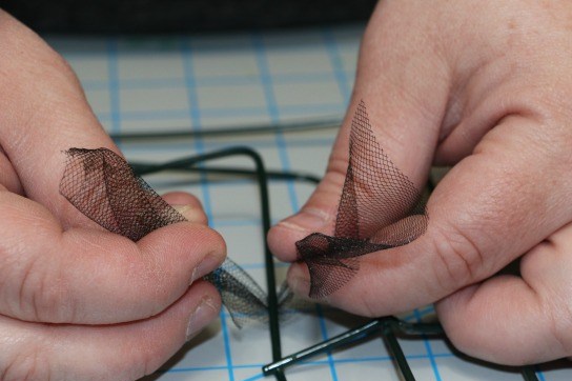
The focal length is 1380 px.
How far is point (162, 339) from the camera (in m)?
0.34
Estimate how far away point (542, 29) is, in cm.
35.0
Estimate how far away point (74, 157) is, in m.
0.33
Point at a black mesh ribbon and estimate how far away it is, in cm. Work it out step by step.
Location: (325, 256)
Opposite edges: (60, 189), (426, 227)
Apparent size = sqrt((426 - 60)**2 + (227 - 189)**2) = 368 px
True size ~ 9.1 cm
Depth = focal length * true size / apparent size = 1380 * 9.1 / 368 = 34.1 cm
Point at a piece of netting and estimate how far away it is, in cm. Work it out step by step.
Location: (145, 216)
Opposite edges: (67, 159), (267, 313)
Apparent size = sqrt((267 - 67)**2 + (313 - 159)**2) = 252 px
True size ~ 6.1 cm
Depth = focal length * true size / apparent size = 1380 * 6.1 / 252 = 33.4 cm
